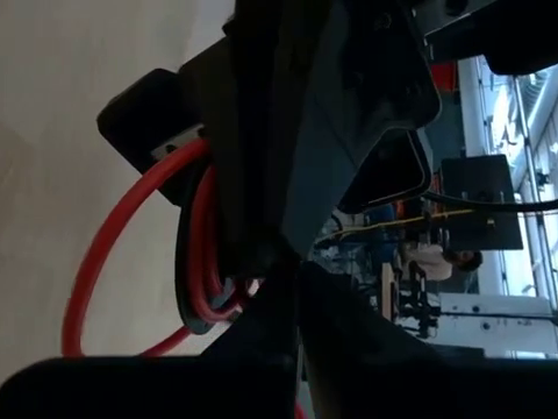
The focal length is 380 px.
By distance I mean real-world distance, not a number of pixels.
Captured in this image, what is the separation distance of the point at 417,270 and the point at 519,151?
207.1cm

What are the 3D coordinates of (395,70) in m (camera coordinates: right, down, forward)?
(0.035, -0.042, 0.116)

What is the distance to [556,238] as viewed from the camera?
364.2 cm

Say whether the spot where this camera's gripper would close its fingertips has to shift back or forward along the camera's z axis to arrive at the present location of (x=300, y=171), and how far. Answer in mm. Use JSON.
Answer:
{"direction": "back", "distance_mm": 18}

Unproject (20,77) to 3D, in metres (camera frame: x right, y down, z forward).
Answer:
(-0.133, -0.068, 0.187)

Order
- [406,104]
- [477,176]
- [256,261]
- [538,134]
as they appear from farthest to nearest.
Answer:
[538,134] → [477,176] → [406,104] → [256,261]

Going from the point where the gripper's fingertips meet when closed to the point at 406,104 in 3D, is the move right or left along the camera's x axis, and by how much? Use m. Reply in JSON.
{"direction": "right", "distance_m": 0.035}

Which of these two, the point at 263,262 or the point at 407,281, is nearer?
the point at 263,262

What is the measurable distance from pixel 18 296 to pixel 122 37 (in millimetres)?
181

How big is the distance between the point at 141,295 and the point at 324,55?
0.731ft

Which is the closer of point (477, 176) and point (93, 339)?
point (93, 339)

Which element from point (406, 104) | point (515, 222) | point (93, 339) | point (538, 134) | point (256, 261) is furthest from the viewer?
point (538, 134)

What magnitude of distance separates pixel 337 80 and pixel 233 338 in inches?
2.98

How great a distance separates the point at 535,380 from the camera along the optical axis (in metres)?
0.036

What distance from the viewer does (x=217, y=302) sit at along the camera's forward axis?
11.5cm

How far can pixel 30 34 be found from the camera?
0.632 feet

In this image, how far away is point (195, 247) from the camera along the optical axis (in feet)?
0.357

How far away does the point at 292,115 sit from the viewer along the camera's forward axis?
0.305ft

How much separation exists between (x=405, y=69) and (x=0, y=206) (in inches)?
7.36

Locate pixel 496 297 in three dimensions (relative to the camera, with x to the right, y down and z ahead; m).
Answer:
(2.168, 0.876, 3.856)

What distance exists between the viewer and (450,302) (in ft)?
13.126

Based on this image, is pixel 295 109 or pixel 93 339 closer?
pixel 295 109

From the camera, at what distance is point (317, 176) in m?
0.096

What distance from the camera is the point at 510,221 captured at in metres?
2.404

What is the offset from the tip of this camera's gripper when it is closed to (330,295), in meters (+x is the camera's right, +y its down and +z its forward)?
(0.006, -0.001, -0.028)

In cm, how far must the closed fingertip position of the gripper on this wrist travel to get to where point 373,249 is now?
283.1

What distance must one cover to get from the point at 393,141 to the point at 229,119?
102 mm
